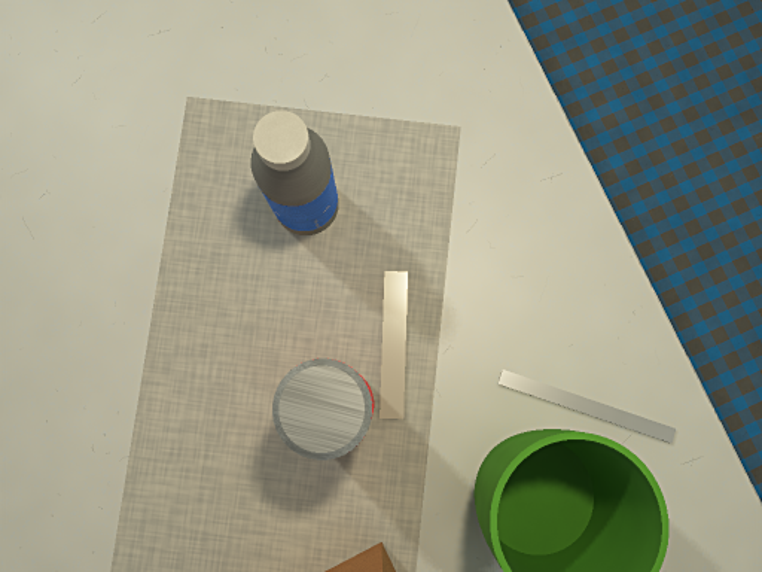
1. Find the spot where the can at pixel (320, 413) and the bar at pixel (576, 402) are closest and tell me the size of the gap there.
~8.9 cm
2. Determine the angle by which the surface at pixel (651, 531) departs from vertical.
~0°
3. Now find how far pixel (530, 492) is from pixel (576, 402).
~7.0 cm
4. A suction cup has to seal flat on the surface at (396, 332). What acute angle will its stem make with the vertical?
~0°
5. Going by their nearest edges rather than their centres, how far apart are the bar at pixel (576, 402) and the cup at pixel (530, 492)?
~2.1 cm
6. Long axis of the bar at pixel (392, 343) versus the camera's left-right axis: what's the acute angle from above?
~88°
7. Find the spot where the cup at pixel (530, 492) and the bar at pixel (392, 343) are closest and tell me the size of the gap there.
~6.2 cm
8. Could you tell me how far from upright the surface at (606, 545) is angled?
~4°
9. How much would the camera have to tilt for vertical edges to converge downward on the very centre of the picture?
~8°
